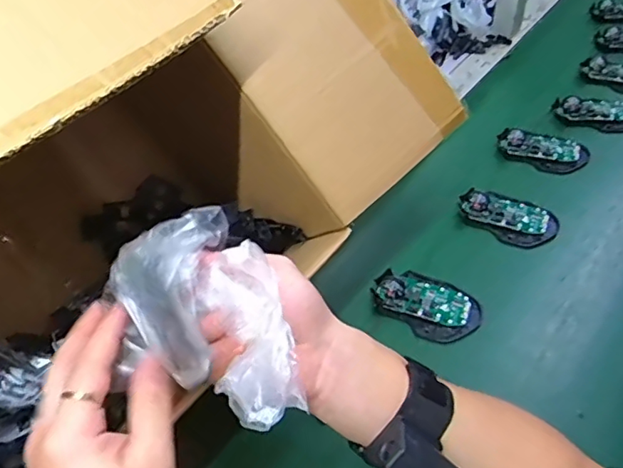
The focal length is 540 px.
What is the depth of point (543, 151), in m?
0.725
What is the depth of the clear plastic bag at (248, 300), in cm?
31.5
